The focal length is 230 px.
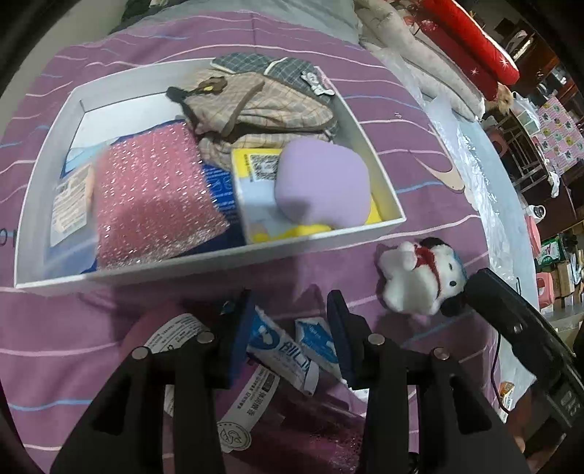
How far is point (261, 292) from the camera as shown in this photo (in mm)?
133

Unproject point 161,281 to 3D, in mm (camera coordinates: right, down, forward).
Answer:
(-74, 24, 114)

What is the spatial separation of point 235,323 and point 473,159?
0.582 metres

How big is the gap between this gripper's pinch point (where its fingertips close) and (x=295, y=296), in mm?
9

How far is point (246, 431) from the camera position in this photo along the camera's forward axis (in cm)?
6.5

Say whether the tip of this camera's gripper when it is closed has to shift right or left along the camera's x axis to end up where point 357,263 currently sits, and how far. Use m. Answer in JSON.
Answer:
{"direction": "right", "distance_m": 0.049}

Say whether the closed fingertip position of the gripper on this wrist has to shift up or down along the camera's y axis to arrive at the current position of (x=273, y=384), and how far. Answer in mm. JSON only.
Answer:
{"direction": "down", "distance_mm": 30}

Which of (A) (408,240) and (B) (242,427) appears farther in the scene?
(A) (408,240)

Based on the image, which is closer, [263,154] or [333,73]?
[263,154]

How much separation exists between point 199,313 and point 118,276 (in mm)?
51

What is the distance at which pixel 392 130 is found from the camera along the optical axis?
0.203m

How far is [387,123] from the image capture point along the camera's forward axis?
20.5 cm

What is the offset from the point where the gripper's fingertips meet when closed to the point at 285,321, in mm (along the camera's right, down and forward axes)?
(-2, 15, 1)

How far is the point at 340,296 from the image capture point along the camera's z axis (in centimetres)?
10.9

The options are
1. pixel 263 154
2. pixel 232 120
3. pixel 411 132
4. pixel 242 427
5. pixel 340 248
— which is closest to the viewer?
pixel 242 427

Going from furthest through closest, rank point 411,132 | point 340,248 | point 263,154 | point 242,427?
point 411,132 > point 340,248 > point 263,154 > point 242,427

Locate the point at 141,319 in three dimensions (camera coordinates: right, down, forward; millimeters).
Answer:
(-69, 37, 84)

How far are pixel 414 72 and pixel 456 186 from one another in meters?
0.553

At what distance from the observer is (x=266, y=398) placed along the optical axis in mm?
79

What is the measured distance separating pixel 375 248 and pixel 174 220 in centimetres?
13.8

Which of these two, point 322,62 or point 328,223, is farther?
point 322,62

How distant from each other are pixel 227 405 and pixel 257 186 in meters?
0.114

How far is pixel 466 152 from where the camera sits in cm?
37.5

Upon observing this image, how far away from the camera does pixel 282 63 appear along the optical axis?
0.480 feet

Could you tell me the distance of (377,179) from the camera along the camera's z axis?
153mm

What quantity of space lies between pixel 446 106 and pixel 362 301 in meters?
0.396

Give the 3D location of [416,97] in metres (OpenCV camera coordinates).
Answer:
(0.221, -0.249, 0.281)
